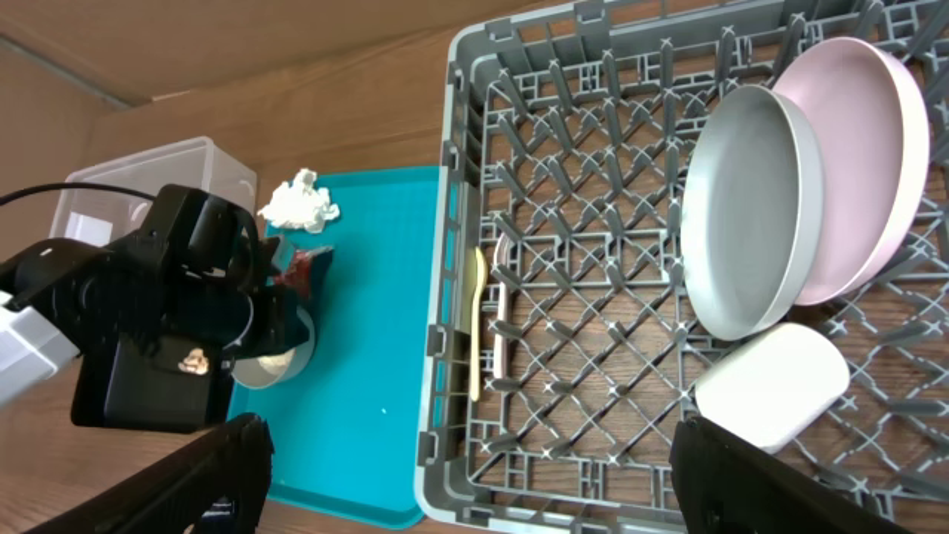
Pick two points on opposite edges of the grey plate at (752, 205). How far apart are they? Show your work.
Actual size ≈ 17.1 cm
Edge pixels: (752, 86), (752, 333)
Size in the image = 333 - 86 = 247 px
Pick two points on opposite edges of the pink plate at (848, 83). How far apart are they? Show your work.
Actual size ≈ 15.8 cm
Edge pixels: (843, 37), (869, 279)
Size in the image = sqrt((869 - 843)^2 + (279 - 37)^2) = 243 px
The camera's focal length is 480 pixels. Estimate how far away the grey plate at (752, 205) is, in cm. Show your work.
Depth = focal length * actual size / size in the image = 480 * 17.1 / 247 = 33.2 cm
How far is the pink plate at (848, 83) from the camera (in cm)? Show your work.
Depth = focal length * actual size / size in the image = 480 * 15.8 / 243 = 31.2 cm
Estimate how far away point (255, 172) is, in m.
0.738
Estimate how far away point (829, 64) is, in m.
0.332
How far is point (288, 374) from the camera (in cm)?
58.7
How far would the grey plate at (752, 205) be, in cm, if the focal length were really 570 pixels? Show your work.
Depth = focal length * actual size / size in the image = 570 * 17.1 / 247 = 39.5 cm
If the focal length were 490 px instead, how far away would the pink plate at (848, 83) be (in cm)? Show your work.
Depth = focal length * actual size / size in the image = 490 * 15.8 / 243 = 31.9 cm
